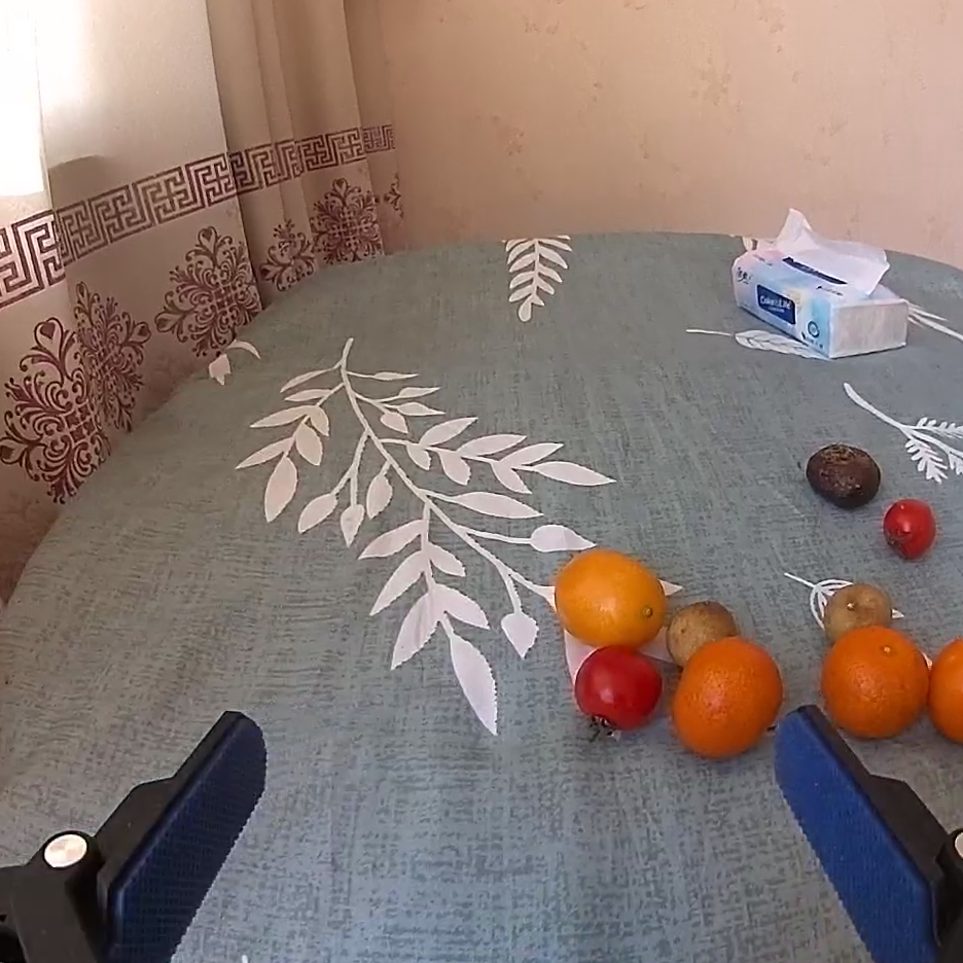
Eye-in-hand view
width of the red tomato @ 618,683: 2.9 cm
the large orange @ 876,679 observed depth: 18.2 cm
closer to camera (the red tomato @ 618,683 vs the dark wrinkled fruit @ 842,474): The red tomato
